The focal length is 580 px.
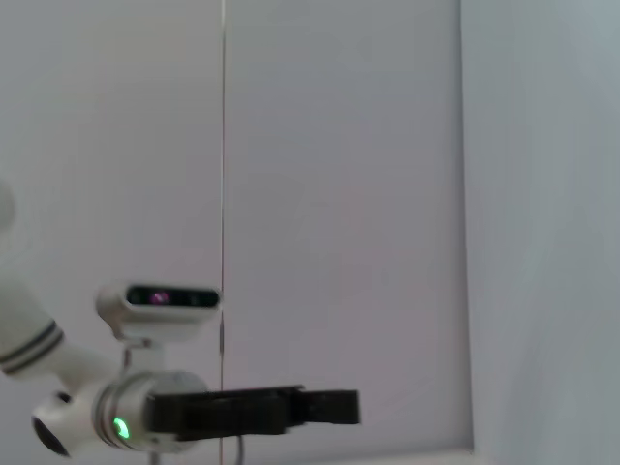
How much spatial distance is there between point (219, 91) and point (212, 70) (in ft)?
0.10

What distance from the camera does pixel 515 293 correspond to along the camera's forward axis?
0.82 m

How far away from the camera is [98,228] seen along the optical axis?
2.521 feet

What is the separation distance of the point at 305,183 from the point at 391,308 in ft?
0.76

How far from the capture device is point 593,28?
686mm

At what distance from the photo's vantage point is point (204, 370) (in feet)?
2.63

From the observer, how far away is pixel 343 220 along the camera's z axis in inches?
34.31

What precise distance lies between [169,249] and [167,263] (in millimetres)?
20

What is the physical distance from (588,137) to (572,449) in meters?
0.39

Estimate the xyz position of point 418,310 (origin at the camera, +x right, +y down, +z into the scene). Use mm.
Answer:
(156, 116, 903)

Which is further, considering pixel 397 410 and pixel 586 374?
pixel 397 410

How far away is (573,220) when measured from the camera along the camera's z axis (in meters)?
0.72

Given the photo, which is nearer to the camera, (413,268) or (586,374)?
(586,374)

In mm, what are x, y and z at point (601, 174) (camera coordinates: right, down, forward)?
(326, -69, 680)

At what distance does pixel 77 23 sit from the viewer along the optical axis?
770mm

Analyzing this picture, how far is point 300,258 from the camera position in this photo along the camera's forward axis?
85.0cm

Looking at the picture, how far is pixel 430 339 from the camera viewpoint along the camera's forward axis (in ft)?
2.98

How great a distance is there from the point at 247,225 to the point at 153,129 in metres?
0.18

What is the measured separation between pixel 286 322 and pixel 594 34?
1.750 ft

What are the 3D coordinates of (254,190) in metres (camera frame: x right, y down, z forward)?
(-0.089, -0.064, 0.832)
